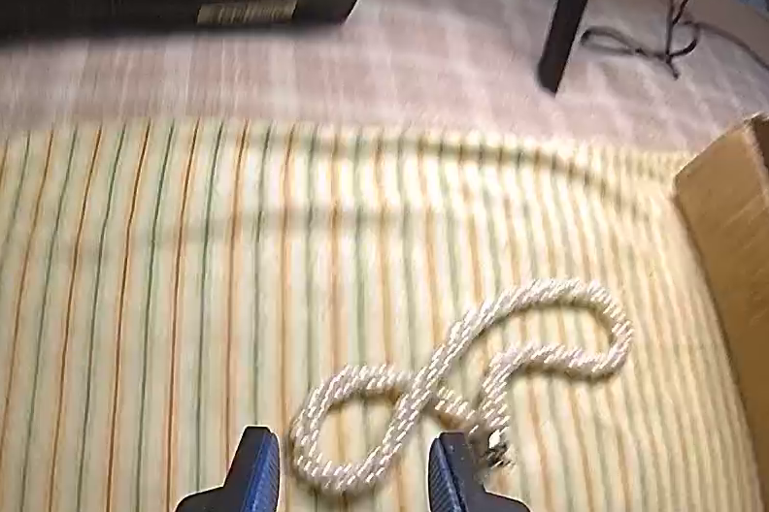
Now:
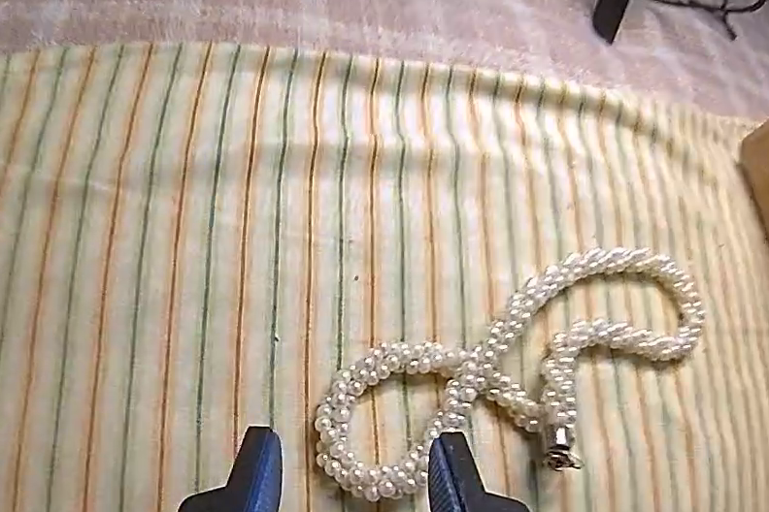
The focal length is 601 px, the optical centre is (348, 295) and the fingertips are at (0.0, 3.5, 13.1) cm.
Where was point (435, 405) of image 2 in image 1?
[389, 417]
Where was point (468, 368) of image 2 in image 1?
[415, 386]
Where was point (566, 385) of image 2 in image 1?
[501, 397]
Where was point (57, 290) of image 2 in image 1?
[81, 332]
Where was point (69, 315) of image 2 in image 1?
[91, 352]
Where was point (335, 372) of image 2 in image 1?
[307, 393]
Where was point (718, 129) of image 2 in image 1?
[654, 166]
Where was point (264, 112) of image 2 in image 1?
[244, 180]
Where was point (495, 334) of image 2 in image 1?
[438, 356]
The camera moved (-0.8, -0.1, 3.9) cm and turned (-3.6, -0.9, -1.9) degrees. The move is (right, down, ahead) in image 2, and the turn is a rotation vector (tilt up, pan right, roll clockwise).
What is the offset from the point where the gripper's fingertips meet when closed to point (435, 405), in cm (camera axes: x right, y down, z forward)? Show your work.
In image 1: (389, 417)
Lens distortion: small
Without the rotation = (389, 417) rotated by (3.6, 0.9, 1.9) degrees = (395, 380)
Shift in x = 395 - 435 = -40 px
Pixels from centre = 395 - 348 = 47 px
Depth = (focal length * move right - pixels from centre * move ahead) / shift = (601 * (-0.8) - 47 * 3.9) / (-40) = (-480.8 - 183.3) / (-40) = -664.1 / (-40) = 16.6 cm
Right of the camera = (x - centre x) * depth / focal length = (435 - 348) * 16.6 / 601 = 2.4 cm
Down from the camera = (y - centre y) * depth / focal length = (405 - 295) * 16.6 / 601 = 3.0 cm
From the fingertips = (right, down, depth) - fingertips = (2.4, 3.0, 16.6) - (0.0, 3.5, 13.1) = (2.4, -0.5, 3.5) cm
Is that point where the fingertips would close? no
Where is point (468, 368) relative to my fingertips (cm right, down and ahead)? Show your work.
In image 1: (415, 386)
Lens distortion: small
Without the rotation = (415, 386) rotated by (3.6, 0.9, 1.9) degrees = (422, 350)
Shift in x = 422 - 468 = -46 px
Pixels from centre = 422 - 348 = 74 px
Depth = (focal length * move right - pixels from centre * move ahead) / shift = (601 * (-0.8) - 74 * 3.9) / (-46) = (-480.8 - 288.6) / (-46) = -769.4 / (-46) = 16.7 cm
Right of the camera = (x - centre x) * depth / focal length = (468 - 348) * 16.7 / 601 = 3.3 cm
Down from the camera = (y - centre y) * depth / focal length = (368 - 295) * 16.7 / 601 = 2.0 cm
From the fingertips = (right, down, depth) - fingertips = (3.3, 2.0, 16.7) - (0.0, 3.5, 13.1) = (3.3, -1.5, 3.6) cm
Is that point where the fingertips would close? no
